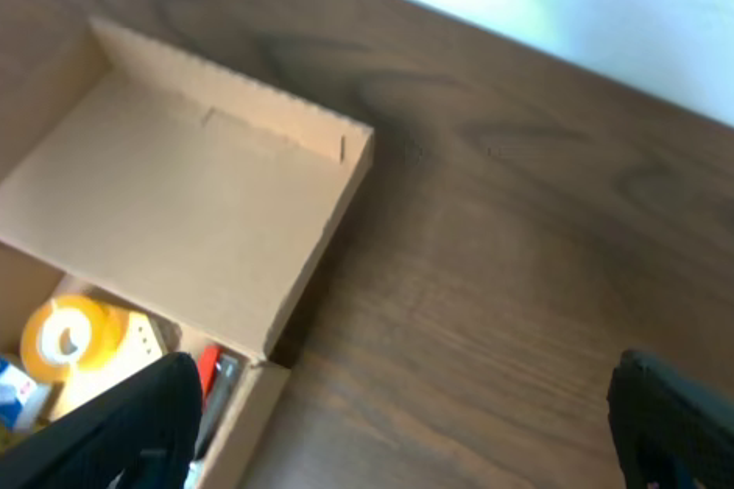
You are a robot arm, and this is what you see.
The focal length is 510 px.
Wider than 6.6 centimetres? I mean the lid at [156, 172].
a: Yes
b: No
a

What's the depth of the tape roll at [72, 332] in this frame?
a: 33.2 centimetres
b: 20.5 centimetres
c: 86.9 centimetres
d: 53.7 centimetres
a

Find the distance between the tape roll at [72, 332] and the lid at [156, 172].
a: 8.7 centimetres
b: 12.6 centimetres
b

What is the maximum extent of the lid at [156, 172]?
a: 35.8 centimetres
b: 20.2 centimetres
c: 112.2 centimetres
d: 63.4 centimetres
b

